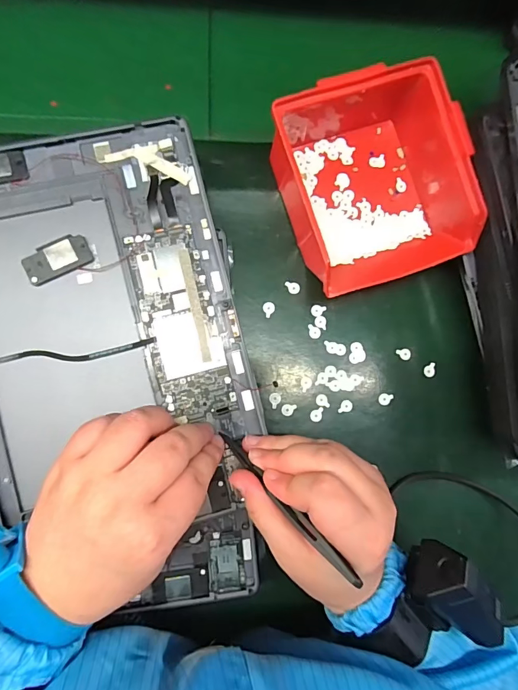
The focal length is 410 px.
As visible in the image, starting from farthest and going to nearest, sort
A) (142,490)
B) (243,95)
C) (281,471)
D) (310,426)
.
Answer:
(243,95) > (310,426) > (281,471) > (142,490)

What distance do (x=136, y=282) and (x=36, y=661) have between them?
0.662 ft

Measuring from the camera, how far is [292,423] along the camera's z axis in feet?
1.040

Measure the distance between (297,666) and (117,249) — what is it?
262mm

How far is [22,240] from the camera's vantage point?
254 mm

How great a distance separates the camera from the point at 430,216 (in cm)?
33.6

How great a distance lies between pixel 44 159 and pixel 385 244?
24.9 cm

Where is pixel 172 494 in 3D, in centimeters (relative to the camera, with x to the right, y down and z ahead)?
(-4.3, 7.5, 20.6)

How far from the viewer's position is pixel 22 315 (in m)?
0.254

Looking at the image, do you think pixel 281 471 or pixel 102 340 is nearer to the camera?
pixel 281 471

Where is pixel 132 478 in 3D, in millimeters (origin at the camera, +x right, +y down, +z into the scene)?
(-61, 64, 197)

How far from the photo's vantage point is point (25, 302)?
10.01 inches

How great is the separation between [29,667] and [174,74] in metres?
0.404

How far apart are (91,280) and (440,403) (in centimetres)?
27.6

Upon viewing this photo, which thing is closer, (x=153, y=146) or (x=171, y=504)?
(x=171, y=504)

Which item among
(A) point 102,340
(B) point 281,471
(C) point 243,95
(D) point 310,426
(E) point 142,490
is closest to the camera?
(E) point 142,490

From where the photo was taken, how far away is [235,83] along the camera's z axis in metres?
0.350

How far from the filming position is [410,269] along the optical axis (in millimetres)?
301

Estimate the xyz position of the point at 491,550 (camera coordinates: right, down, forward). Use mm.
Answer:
(183, 162, 322)

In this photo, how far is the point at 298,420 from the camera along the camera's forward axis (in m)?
0.318

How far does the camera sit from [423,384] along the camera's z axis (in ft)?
1.087

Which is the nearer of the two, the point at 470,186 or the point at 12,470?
the point at 12,470

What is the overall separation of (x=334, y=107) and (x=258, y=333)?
0.632ft
